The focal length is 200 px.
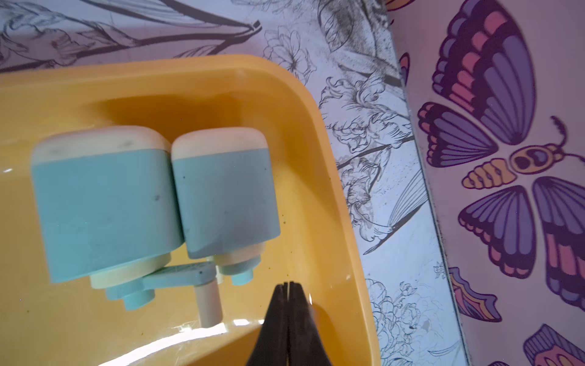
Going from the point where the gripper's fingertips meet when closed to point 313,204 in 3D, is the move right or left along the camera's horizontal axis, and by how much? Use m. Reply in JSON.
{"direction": "right", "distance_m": 0.021}

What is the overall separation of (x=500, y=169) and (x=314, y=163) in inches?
9.07

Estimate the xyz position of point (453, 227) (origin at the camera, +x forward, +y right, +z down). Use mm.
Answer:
(297, 240, 65)

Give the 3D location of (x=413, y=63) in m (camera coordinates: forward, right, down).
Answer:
(0.292, 0.178, -0.154)

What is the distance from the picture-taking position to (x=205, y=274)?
0.323ft

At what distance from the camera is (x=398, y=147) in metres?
0.248

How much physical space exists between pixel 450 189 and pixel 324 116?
213 mm

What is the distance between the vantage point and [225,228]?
110 millimetres

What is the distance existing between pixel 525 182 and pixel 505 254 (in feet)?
0.289

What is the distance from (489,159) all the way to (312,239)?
22.6cm

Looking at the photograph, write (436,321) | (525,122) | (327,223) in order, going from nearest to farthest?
(327,223)
(525,122)
(436,321)

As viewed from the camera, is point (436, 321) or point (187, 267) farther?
point (436, 321)

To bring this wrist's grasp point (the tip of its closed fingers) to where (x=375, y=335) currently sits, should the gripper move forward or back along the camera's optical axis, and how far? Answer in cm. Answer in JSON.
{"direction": "forward", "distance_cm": 4.9}

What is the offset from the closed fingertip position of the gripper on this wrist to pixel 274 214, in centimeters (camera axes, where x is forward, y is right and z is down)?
(2.6, -0.8, -3.1)

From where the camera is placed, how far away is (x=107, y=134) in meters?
0.098

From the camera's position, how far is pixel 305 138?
15.5 centimetres

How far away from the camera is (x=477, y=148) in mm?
244

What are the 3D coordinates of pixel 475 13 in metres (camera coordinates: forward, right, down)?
(0.216, 0.199, -0.163)

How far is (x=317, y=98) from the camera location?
22.1 centimetres

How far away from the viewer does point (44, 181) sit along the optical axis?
0.090 meters

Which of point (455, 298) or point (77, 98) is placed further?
point (455, 298)

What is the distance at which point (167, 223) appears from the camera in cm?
10.4

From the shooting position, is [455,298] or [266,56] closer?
[266,56]

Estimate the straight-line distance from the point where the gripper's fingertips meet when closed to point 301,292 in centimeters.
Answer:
1.3

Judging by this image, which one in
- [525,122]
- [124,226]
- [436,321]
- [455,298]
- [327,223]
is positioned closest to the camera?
[124,226]

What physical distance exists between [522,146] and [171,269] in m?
0.325

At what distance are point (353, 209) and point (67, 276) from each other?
21.9cm
